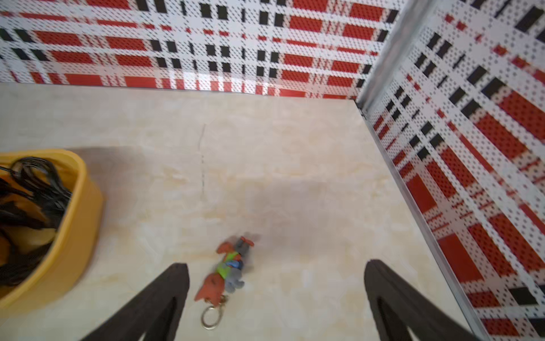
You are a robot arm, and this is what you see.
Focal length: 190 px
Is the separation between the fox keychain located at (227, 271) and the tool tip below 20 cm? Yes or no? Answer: Yes.
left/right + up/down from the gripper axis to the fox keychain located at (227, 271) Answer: Left: 5.6 cm, down: 11.7 cm.
